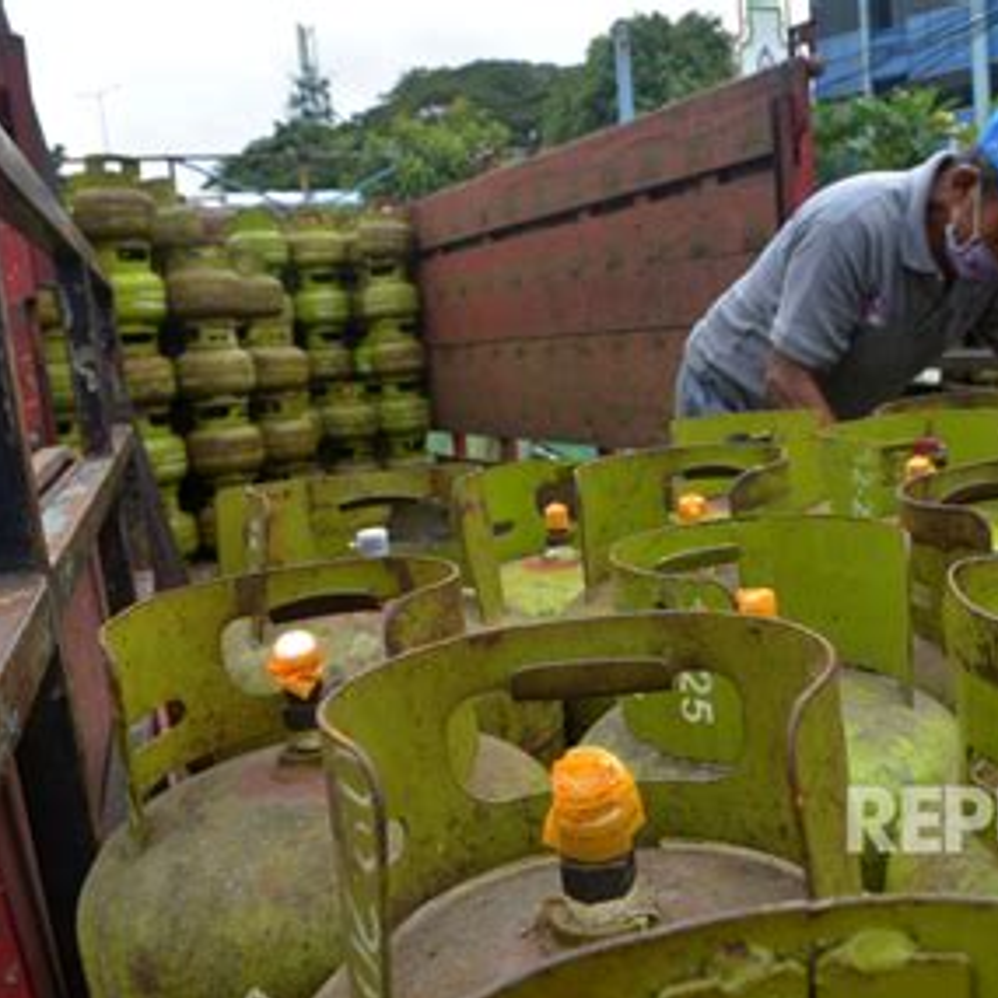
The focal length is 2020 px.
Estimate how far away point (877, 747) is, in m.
1.988
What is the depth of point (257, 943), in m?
1.813
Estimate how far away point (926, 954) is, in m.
1.394
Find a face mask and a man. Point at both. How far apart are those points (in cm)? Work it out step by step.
Face mask: pixel (975, 246), depth ≈ 292.8 cm
Man: pixel (908, 278), depth ≈ 304.3 cm
Difference in the image plane ≈ 9.2 cm
Depth difference = 304.3 - 292.8 = 11.5 cm
Distance = √(difference in the image plane² + depth difference²) = √(9.2² + 11.5²) = 14.7 cm
